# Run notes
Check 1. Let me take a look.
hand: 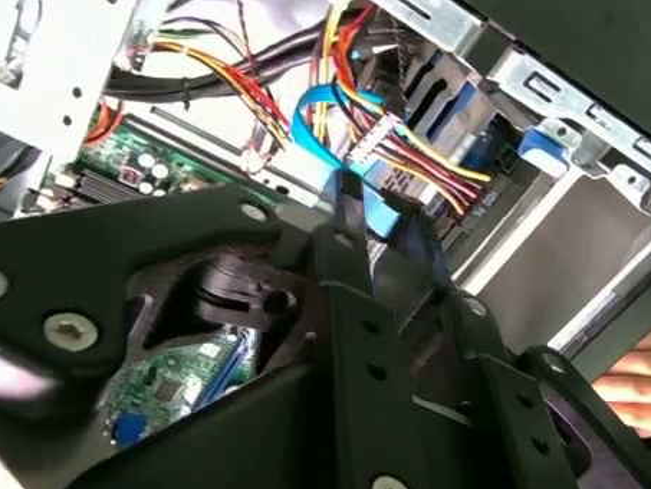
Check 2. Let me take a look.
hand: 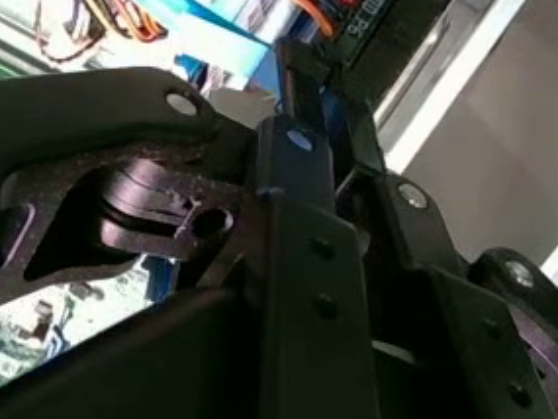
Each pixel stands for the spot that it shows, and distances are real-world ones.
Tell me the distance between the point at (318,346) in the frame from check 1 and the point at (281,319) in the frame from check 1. 0.022 m.
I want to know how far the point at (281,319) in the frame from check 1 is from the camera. 0.113 m.
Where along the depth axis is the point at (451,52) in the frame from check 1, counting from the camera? 0.166 m.
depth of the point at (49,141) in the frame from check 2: 0.090 m.
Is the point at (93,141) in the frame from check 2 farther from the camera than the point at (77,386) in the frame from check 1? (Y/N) Y.
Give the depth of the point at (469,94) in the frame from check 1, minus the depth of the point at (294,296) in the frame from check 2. 0.139 m.
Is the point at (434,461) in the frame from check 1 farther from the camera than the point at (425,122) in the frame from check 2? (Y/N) N.
